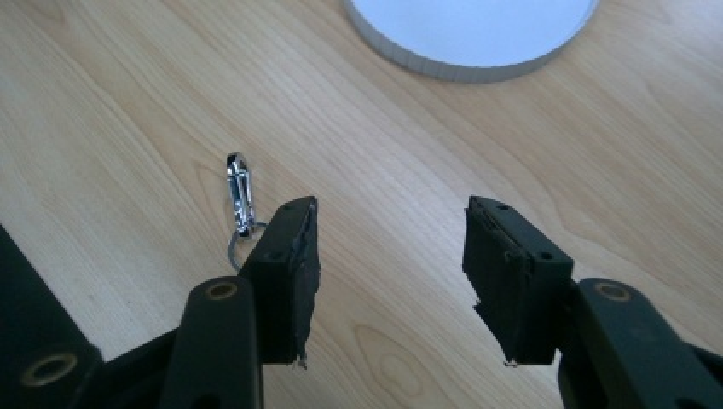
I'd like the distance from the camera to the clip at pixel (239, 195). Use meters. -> It's about 0.197 meters away.
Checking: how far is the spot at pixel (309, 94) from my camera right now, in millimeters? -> Around 227 millimeters.
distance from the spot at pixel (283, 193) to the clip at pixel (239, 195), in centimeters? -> Roughly 2.5 centimeters.
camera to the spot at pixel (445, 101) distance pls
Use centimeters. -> 22.6 centimeters.
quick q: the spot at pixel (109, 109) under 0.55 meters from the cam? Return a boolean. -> True
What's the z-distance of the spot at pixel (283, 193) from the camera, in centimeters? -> Roughly 21.1 centimeters.
